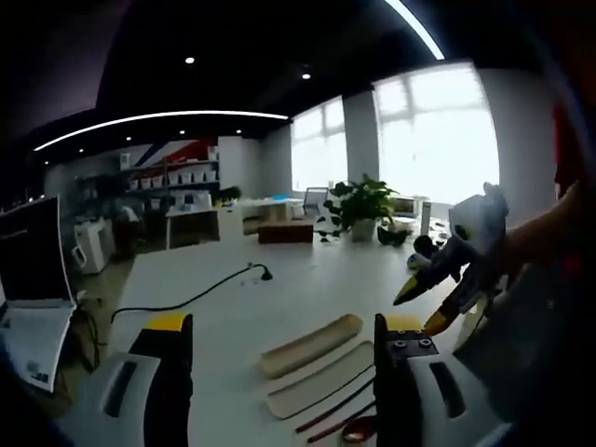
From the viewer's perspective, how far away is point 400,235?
0.962 metres

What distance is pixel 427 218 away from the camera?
106.0 centimetres

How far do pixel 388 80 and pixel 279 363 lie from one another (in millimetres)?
3315

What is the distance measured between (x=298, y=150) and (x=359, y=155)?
1.981 meters

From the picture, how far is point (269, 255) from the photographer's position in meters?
0.896

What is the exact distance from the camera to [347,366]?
0.940ft

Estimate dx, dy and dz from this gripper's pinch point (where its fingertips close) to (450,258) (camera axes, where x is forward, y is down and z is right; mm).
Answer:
(71, -7, 216)

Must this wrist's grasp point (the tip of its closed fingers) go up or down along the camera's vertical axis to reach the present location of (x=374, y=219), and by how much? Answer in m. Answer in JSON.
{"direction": "up", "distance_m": 0.084}

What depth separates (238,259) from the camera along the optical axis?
85.9 centimetres

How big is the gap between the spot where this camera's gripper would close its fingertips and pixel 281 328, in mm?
346

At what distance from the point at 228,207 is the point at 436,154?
3171mm

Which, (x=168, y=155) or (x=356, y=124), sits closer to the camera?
(x=356, y=124)

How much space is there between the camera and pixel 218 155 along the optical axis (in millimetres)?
5573

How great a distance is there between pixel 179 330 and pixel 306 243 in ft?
3.257

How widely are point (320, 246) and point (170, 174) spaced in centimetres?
554.3

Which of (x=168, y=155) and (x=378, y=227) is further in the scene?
(x=168, y=155)

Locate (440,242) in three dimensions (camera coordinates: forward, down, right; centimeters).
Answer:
(90.1, 10.0, 88.3)

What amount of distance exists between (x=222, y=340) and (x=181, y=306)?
198mm

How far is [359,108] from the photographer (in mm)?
2614

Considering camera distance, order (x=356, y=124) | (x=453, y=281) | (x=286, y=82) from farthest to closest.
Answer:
(x=286, y=82) > (x=356, y=124) > (x=453, y=281)

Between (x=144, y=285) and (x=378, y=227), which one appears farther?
(x=378, y=227)

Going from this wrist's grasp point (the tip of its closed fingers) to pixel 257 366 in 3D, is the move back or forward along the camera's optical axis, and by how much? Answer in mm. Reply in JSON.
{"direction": "forward", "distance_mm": 175}

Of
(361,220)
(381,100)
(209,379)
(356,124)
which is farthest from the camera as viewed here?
(356,124)

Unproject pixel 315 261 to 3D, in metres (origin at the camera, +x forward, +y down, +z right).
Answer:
(0.810, 0.149, 0.106)

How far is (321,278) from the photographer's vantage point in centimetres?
65.6

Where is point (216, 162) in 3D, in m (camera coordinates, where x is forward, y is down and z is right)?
(5.534, -1.925, -2.242)

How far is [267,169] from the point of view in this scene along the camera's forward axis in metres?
5.913
